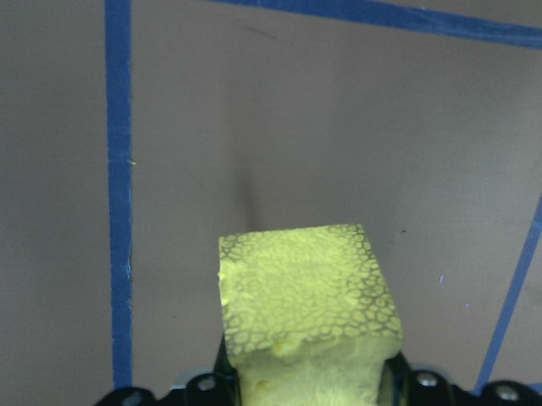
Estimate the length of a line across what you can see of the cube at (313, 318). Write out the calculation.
Physical size ≈ 5.7 cm
Opposite edges: (222, 326), (395, 312)
Size in pixels = √((395 − 222)² + (326 − 312)²) = 174 px
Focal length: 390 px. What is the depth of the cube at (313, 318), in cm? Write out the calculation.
Distance from the camera = focal length × physical size / size in pixels = 390 × 5.7 / 174 = 12.8 cm
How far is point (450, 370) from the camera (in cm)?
27.5
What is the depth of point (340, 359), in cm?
12.5
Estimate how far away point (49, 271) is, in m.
0.191
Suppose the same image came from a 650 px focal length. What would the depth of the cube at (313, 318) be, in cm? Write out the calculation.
Distance from the camera = focal length × physical size / size in pixels = 650 × 5.7 / 174 = 21.3 cm
